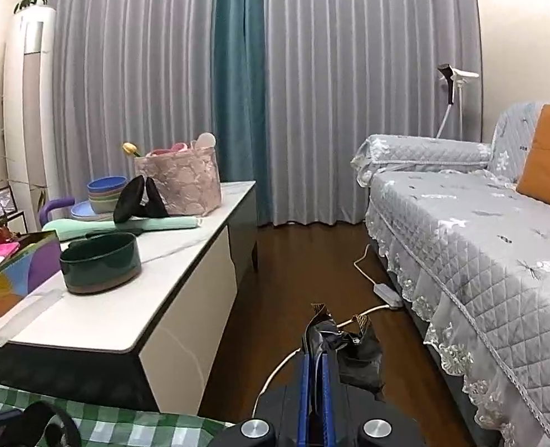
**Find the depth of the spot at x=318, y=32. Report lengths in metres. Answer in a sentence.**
The camera's distance to the spot at x=318, y=32 comes out to 1.91 m.

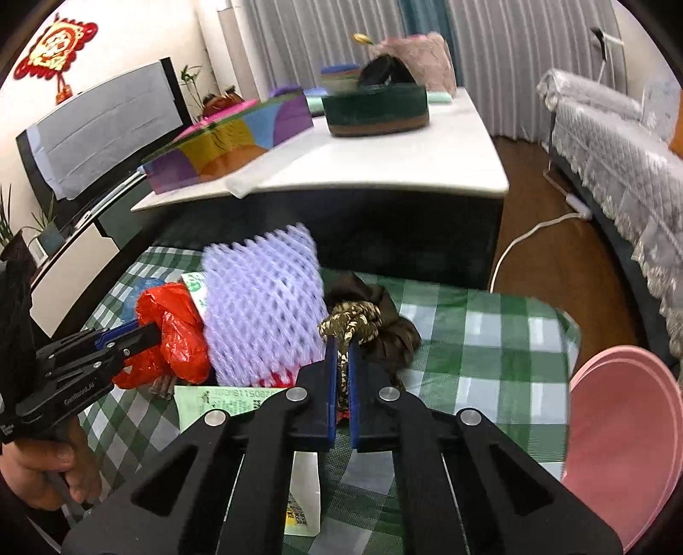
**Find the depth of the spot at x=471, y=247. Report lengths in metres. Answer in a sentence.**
The camera's distance to the spot at x=471, y=247 comes out to 0.19 m.

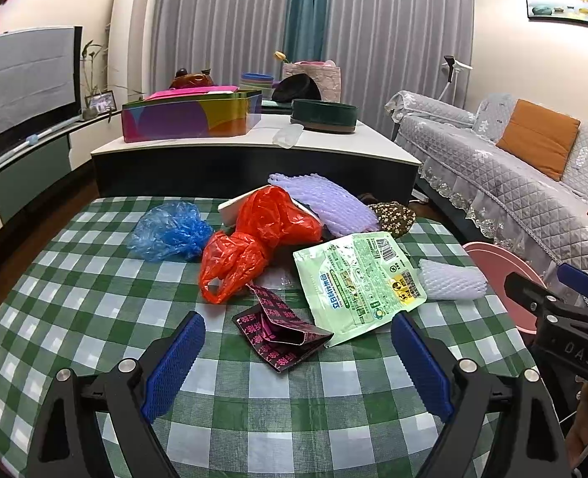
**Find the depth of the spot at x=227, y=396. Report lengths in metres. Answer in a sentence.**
The camera's distance to the spot at x=227, y=396 comes out to 0.16 m.

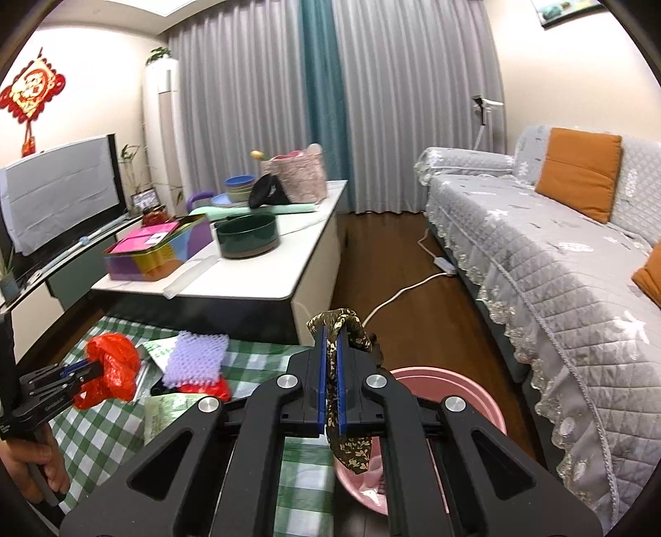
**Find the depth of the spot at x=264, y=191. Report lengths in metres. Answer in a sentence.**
The camera's distance to the spot at x=264, y=191 comes out to 0.74 m.

